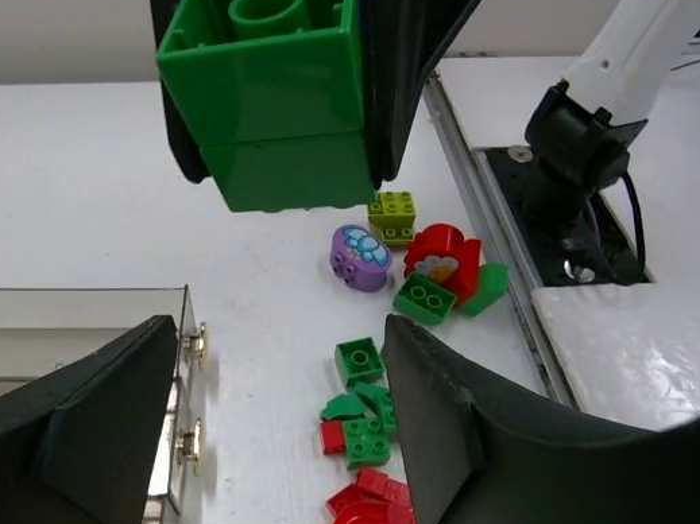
Which do you think is wider in real life, the purple brick at <360, 257> or the square green brick at <393, 210>? Format: JSON
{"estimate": "purple brick"}
In the image, is the dark green plastic brick at <356, 358> down or up with respect to the square green brick at <393, 210>? Format: JSON
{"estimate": "down"}
Given the location of the dark green plastic brick at <356, 358>, what camera-frame translation (left/right, up/down, forward/back) would bring the purple brick at <360, 257> to it? Give it in centimetres. Positive means right and down and forward. Format: JSON
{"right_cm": -0.8, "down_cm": 8.5, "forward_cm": -4.1}
